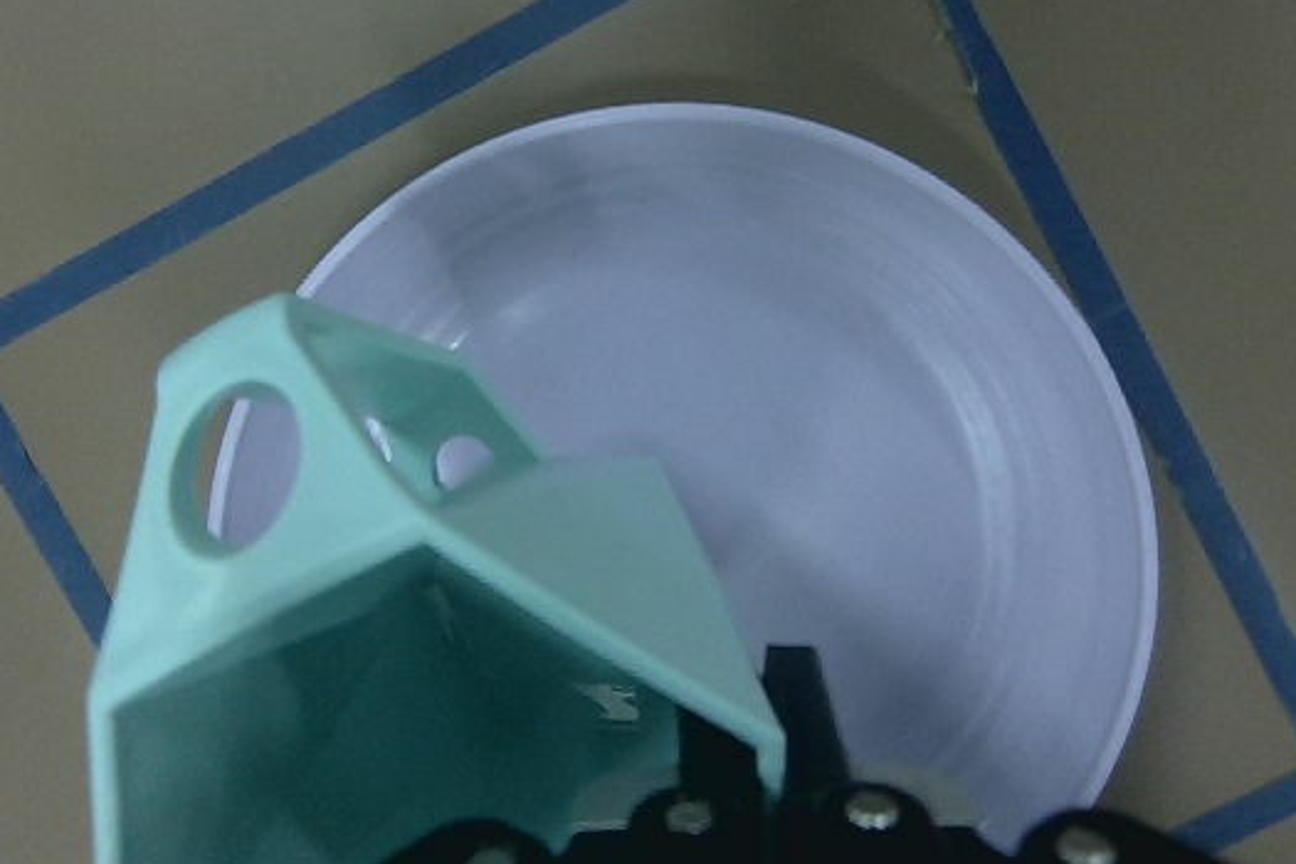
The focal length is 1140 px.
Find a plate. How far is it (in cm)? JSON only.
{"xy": [731, 292], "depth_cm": 25.7}
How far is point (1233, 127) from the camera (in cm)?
25.4
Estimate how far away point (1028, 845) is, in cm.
10.7
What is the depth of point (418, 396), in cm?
21.9
